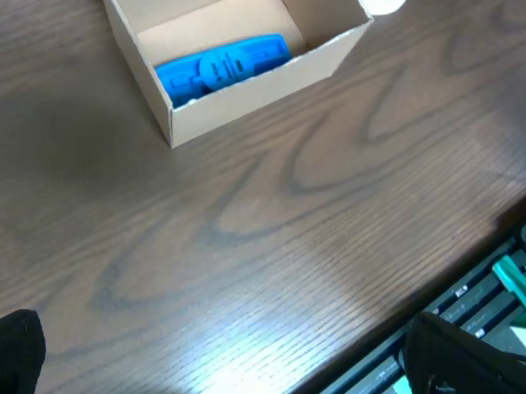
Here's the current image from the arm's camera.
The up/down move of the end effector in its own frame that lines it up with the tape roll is 7.0 centimetres up.
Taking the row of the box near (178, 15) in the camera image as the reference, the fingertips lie below it.
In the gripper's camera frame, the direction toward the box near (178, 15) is up.
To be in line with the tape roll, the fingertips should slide 17.4 centimetres right.
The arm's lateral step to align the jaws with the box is 4.7 centimetres left.
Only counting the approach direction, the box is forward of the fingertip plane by 38.8 centimetres.
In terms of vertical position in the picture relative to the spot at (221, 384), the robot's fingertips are further up.
